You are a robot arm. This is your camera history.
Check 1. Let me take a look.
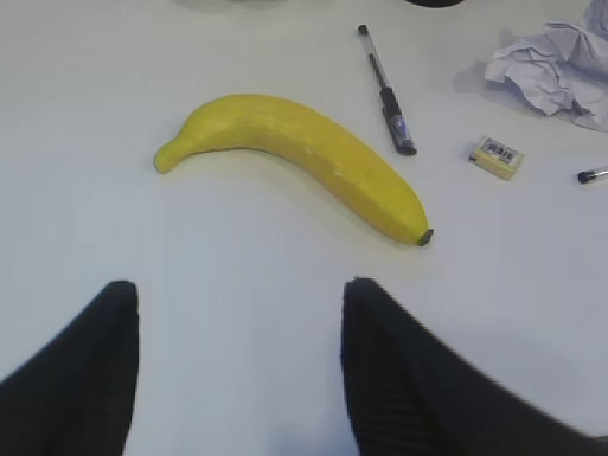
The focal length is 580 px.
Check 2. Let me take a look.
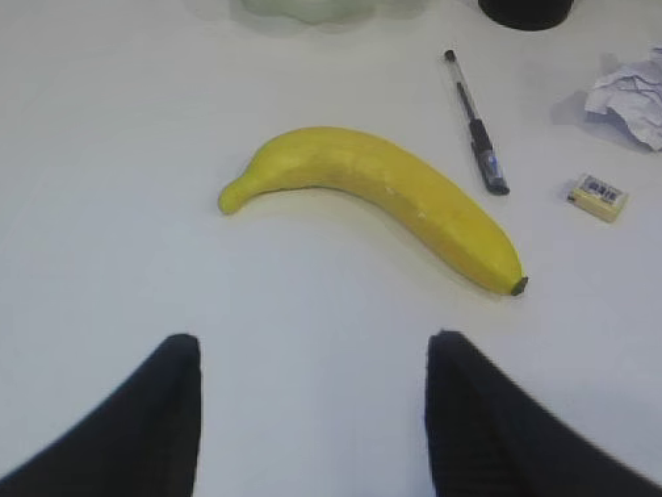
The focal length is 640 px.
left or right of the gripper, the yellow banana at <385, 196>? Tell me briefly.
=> Hmm, right.
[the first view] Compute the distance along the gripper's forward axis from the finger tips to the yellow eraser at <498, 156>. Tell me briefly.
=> Roughly 302mm.
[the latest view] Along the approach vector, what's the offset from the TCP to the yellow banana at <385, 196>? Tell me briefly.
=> 285mm from the fingertips.
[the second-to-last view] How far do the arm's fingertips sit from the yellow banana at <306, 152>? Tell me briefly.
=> My estimate: 295mm.
